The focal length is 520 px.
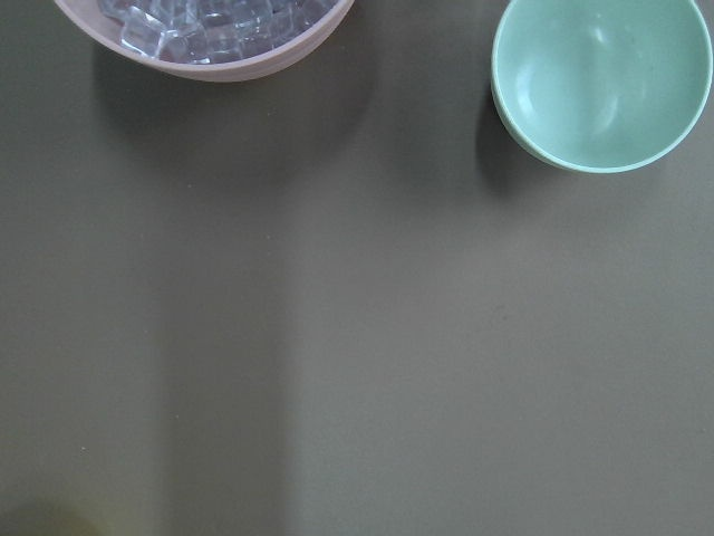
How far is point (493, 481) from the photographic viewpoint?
0.375 metres

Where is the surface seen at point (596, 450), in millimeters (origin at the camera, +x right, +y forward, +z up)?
(173, 376, -134)

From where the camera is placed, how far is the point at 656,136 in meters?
0.334

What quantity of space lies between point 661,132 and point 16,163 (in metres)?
0.443

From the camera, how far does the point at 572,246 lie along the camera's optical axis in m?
0.375

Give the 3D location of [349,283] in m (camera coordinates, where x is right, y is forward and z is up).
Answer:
(-0.006, 0.373, -0.012)

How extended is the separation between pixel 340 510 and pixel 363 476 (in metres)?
0.030

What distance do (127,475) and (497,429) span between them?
26.9 centimetres

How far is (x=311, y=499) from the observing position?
373mm

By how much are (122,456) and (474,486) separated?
25.6cm

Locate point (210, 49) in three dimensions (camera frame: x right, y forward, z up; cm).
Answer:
(-9.1, 31.6, 13.3)

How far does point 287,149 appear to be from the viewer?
37.2 cm

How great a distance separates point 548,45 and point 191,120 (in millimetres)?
261

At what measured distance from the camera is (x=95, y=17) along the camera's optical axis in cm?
29.5

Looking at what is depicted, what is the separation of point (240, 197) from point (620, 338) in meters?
0.295

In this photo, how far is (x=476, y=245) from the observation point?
14.73 inches

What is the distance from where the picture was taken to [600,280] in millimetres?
375

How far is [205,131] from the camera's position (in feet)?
1.219
